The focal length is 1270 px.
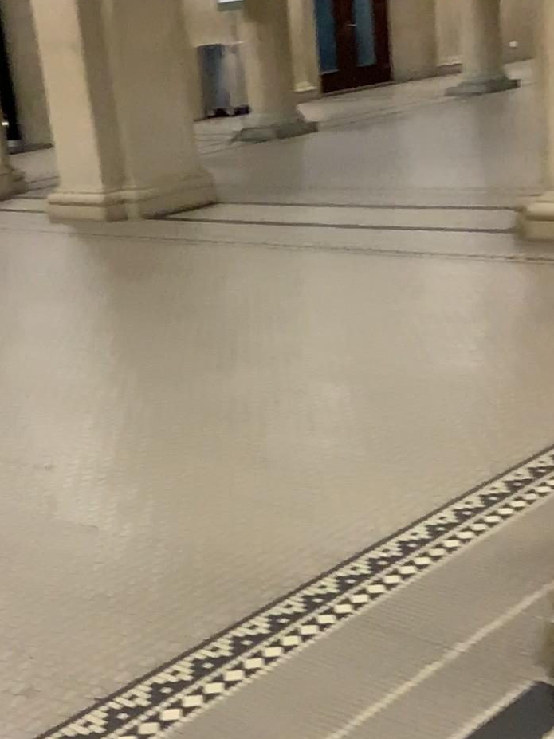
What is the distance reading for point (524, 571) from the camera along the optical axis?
3093mm

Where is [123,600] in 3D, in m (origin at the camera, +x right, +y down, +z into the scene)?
(-0.38, 0.58, 3.12)

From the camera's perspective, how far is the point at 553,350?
4820mm

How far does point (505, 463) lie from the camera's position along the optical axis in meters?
3.77

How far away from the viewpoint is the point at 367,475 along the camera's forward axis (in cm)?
378

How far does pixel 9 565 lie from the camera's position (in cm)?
340

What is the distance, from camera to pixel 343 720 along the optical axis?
2.49 meters

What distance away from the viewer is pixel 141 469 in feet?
13.2

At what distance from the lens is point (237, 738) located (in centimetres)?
246

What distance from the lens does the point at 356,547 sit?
330 centimetres
